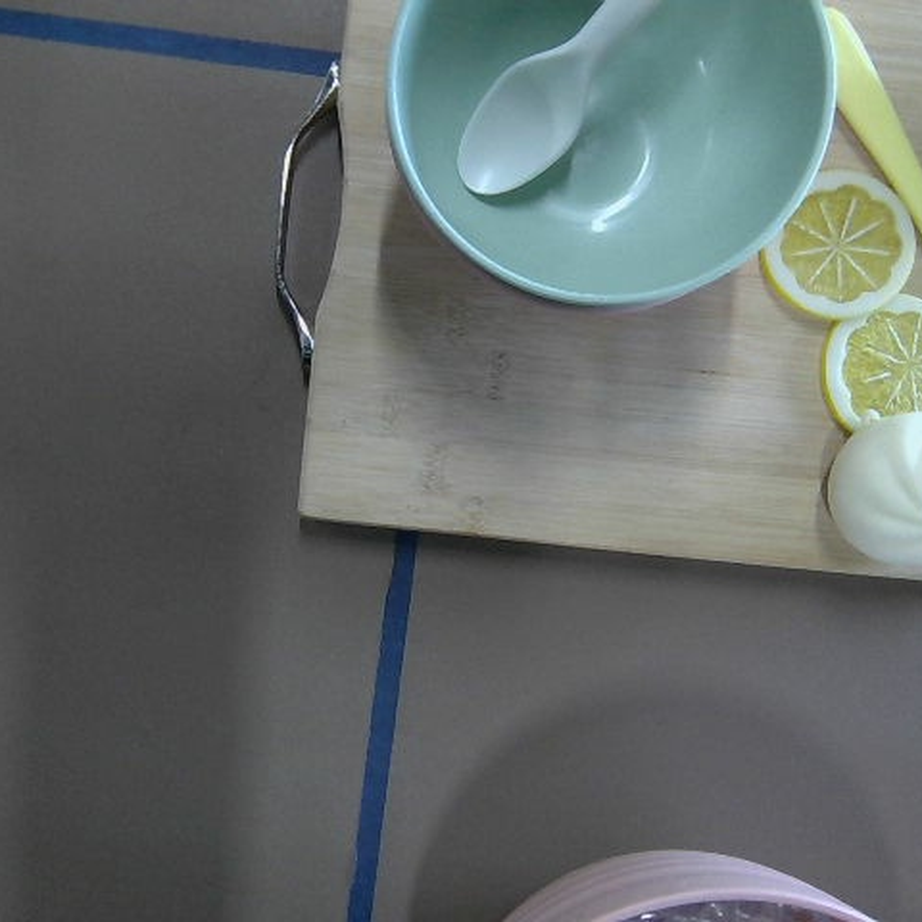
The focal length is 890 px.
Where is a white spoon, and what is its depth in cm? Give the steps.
Position in the image: (527, 120)
Opposite edges: (517, 63), (584, 108)
Size in the image = √((584 − 517)² + (108 − 63)²) = 81 px
Real size ≈ 2.7 cm
Distance = focal length × real size ÷ size in the image = 890 × 2.7 ÷ 81 = 29.7 cm
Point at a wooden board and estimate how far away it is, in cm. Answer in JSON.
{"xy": [475, 408], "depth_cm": 34.3}
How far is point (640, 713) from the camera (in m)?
0.356
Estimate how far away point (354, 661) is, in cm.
35.2
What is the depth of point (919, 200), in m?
0.347
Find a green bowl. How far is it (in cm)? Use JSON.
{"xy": [698, 152], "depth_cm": 31.0}
